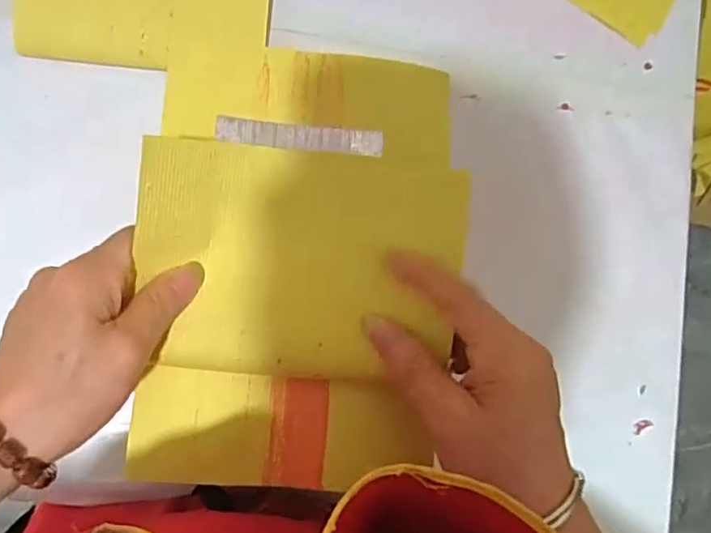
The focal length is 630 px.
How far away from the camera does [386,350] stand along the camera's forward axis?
0.28m

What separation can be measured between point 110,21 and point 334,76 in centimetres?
15.8

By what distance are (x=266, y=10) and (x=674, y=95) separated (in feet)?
1.00

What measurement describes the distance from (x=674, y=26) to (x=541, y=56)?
108mm

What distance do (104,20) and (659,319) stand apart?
1.395ft

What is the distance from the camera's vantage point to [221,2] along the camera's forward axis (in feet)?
1.30

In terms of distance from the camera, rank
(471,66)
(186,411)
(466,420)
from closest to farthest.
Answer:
(466,420)
(186,411)
(471,66)

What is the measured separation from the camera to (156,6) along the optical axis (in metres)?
0.39

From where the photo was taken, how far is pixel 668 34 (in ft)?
1.59

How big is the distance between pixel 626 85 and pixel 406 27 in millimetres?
167

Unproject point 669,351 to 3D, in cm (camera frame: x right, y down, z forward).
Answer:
(22.1, 6.0, 46.3)

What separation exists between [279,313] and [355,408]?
0.210 feet

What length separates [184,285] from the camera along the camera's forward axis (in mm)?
286

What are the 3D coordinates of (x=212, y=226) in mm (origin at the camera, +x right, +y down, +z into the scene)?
(-67, -19, 288)

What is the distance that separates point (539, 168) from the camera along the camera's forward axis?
0.46 meters

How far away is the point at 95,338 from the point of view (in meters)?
0.24

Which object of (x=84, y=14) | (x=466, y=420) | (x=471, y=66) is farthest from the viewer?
(x=471, y=66)

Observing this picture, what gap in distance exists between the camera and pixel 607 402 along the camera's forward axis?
0.46 meters

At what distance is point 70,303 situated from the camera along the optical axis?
9.41 inches

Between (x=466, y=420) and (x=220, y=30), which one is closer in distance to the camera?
(x=466, y=420)

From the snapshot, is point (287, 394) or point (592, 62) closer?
point (287, 394)

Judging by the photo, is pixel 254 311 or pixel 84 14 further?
pixel 84 14

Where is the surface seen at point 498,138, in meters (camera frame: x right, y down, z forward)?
(0.101, -0.091, 0.457)
